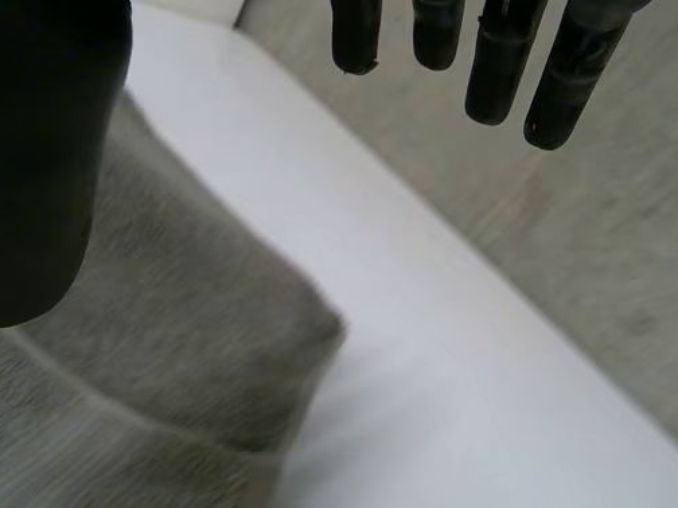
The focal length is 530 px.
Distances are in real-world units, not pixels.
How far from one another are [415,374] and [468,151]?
36.5cm

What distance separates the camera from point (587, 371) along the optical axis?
59.7cm

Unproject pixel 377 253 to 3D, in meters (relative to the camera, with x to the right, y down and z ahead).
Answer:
(0.040, -0.001, 0.554)

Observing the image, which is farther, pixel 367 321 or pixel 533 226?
pixel 533 226

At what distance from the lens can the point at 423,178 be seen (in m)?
0.736

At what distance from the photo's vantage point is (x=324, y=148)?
2.292 ft

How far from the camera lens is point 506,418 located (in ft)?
1.464

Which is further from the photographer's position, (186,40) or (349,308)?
(186,40)

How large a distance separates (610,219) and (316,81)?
0.478 meters

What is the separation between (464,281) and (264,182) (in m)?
0.254

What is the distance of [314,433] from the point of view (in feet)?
1.090

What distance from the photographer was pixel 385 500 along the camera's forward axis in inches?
12.57

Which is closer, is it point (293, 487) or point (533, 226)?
point (293, 487)

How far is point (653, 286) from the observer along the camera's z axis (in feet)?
1.881

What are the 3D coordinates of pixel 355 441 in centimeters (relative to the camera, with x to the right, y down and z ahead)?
(1.1, 12.1, 34.3)

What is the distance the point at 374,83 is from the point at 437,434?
53.8 centimetres

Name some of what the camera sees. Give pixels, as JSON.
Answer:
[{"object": "towel", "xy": [70, 446]}]

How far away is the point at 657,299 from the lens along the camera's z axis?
0.572m
